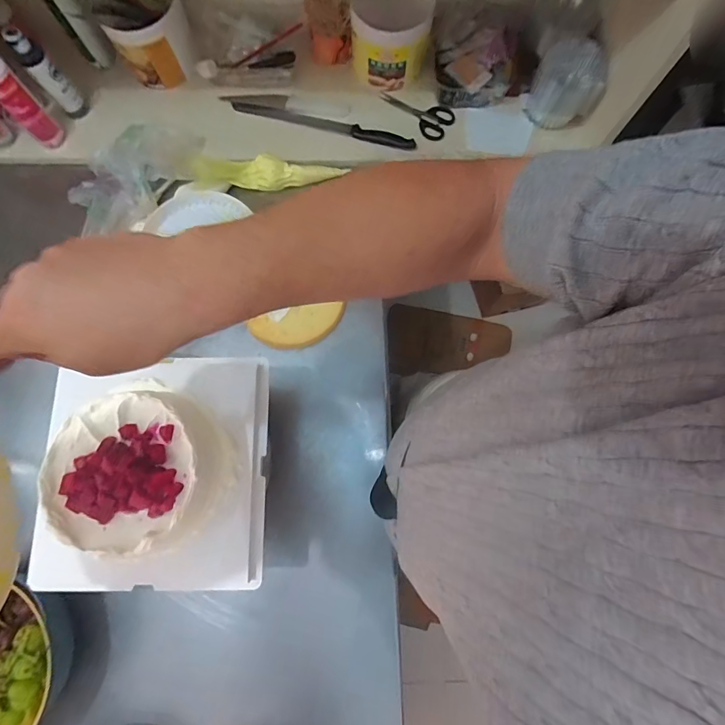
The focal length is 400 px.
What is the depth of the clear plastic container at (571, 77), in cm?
73.3
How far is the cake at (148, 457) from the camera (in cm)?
47.6
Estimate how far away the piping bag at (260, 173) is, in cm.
73.3
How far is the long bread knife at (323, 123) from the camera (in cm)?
76.3
